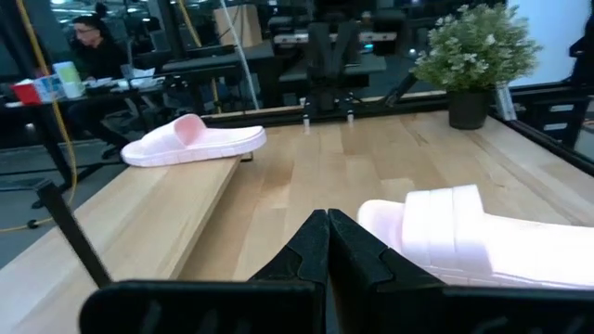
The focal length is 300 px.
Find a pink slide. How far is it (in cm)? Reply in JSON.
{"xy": [180, 143], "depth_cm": 49.5}
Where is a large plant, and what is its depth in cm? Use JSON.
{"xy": [481, 56], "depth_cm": 51.1}
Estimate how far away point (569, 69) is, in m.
0.701
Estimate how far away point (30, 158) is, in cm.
335.8
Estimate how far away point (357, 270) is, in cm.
6.6
